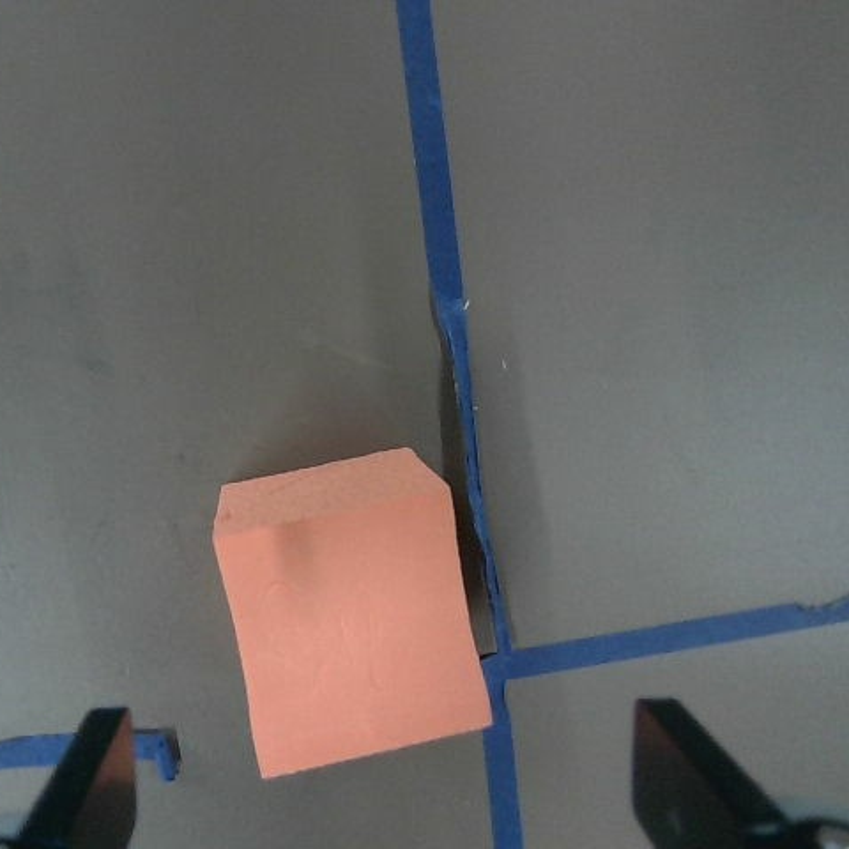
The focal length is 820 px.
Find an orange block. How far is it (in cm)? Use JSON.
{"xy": [338, 556], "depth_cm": 19.4}
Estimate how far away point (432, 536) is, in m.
0.195
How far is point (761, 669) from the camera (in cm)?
27.2
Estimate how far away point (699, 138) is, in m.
0.246
